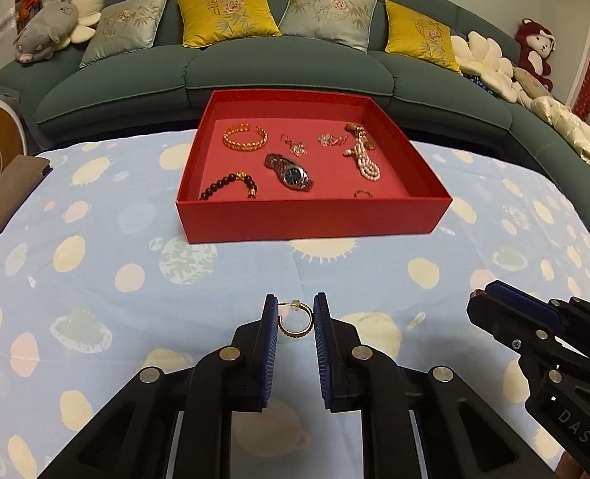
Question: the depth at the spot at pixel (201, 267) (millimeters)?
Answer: Approximately 204 millimeters

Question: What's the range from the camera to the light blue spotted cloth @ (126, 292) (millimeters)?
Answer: Approximately 180 millimeters

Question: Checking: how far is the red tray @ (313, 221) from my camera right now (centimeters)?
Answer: Approximately 21.2 centimeters

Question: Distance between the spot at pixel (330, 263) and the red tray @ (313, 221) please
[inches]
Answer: Approximately 1.5 inches

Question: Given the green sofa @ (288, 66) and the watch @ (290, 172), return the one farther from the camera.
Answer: The green sofa

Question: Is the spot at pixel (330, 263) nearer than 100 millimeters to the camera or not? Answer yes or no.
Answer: No

